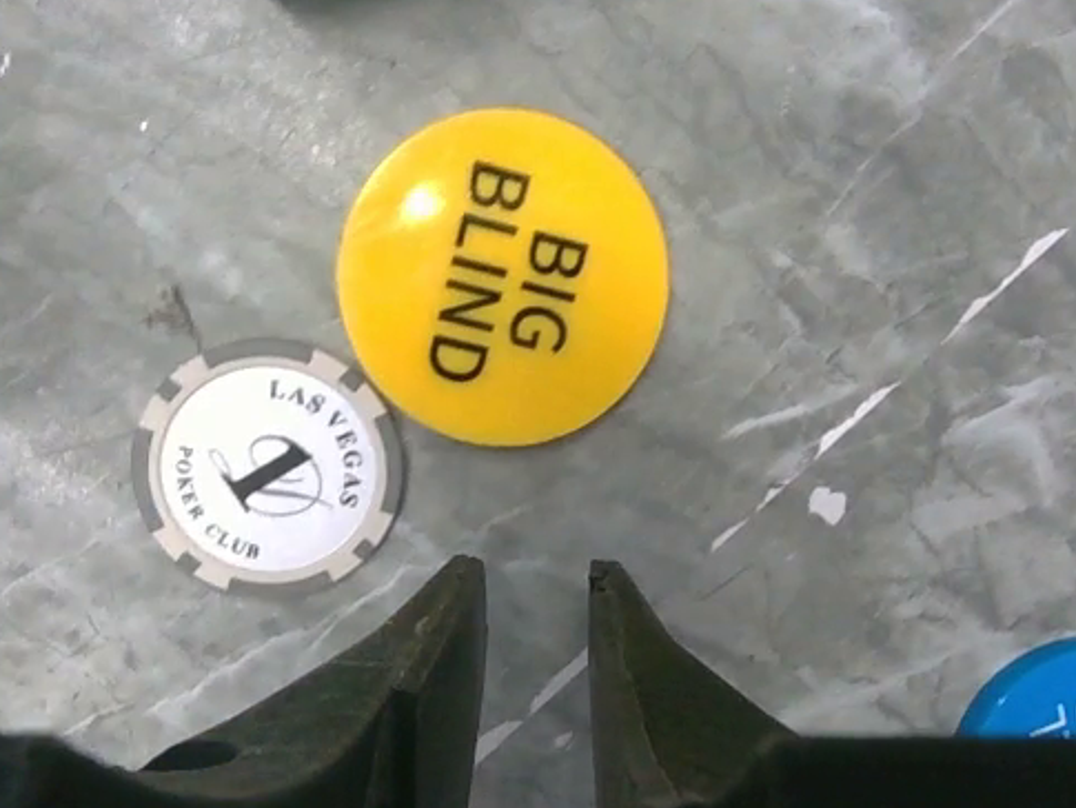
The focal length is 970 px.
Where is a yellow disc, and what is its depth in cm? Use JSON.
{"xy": [502, 258], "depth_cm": 14.5}
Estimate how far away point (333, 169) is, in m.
0.143
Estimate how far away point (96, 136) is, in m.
0.136
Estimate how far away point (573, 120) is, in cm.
14.7
